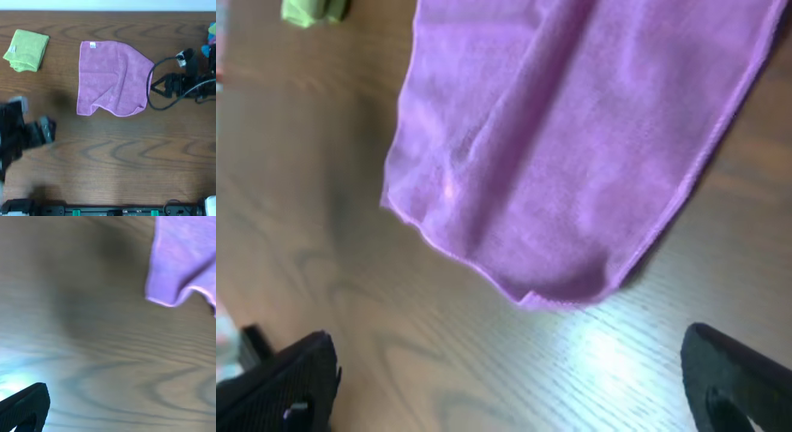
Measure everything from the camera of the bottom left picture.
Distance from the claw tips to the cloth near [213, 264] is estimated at 27.7 cm.
